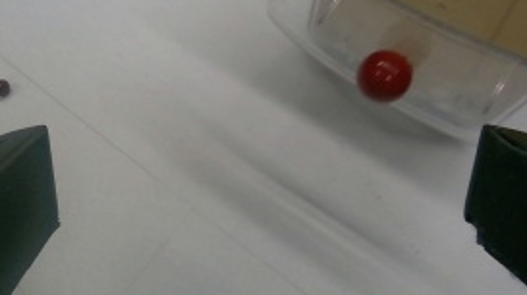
the small red knob observed depth - 5.3 inches
true width of the small red knob - 0.7 inches
